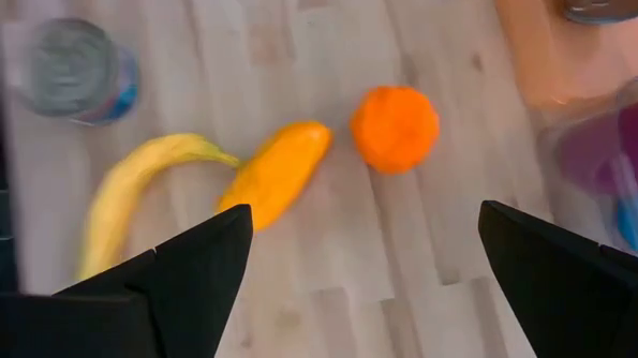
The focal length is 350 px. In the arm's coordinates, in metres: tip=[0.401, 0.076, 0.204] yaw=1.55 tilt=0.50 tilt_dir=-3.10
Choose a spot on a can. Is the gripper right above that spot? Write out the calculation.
Can: at (79, 83)
Going straight down, the gripper lands at: (360, 216)
Error right in the image ≈ -0.232 m
Error up in the image ≈ 0.108 m
Image right, in the arm's axes = (cos(yaw), sin(yaw)) = (cos(1.55), sin(1.55)) = (0.021, 1.000)
Image up, in the arm's axes = (-sin(yaw), cos(yaw)) = (-1.000, 0.021)
Move = error right · image right + error up · image up = -0.232 · (0.021, 1.000) + 0.108 · (-1.000, 0.021) = (-0.113, -0.230) m
Target = tip + move = (0.401, 0.076) + (-0.113, -0.230) = (0.288, -0.154) m
Length of the move = √((-0.113)² + (-0.230)²) = 0.256 m
Lined up (within 0.02 m)? 0.256 ≥ 0.02, so no
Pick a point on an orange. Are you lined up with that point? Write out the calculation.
Orange: at (394, 122)
Going straight down, the gripper lands at: (360, 216)
Error right in the image ≈ 0.025 m
Error up in the image ≈ 0.074 m
Image right, in the arm's axes = (cos(yaw), sin(yaw)) = (cos(1.55), sin(1.55)) = (0.021, 1.000)
Image up, in the arm's axes = (-sin(yaw), cos(yaw)) = (-1.000, 0.021)
Move = error right · image right + error up · image up = 0.025 · (0.021, 1.000) + 0.074 · (-1.000, 0.021) = (-0.073, 0.027) m
Target = tip + move = (0.401, 0.076) + (-0.073, 0.027) = (0.328, 0.103) m
Length of the move = √((-0.073)² + 0.027²) = 0.078 m
Lined up (within 0.02 m)? 0.078 ≥ 0.02, so no
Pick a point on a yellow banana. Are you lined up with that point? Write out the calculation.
Yellow banana: at (167, 150)
Going straight down, the gripper lands at: (360, 216)
Error right in the image ≈ -0.161 m
Error up in the image ≈ 0.054 m
Image right, in the arm's axes = (cos(yaw), sin(yaw)) = (cos(1.55), sin(1.55)) = (0.021, 1.000)
Image up, in the arm's axes = (-sin(yaw), cos(yaw)) = (-1.000, 0.021)
Move = error right · image right + error up · image up = -0.161 · (0.021, 1.000) + 0.054 · (-1.000, 0.021) = (-0.057, -0.160) m
Target = tip + move = (0.401, 0.076) + (-0.057, -0.160) = (0.344, -0.084) m
Length of the move = √((-0.057)² + (-0.160)²) = 0.170 m
Lined up (within 0.02 m)? 0.170 ≥ 0.02, so no
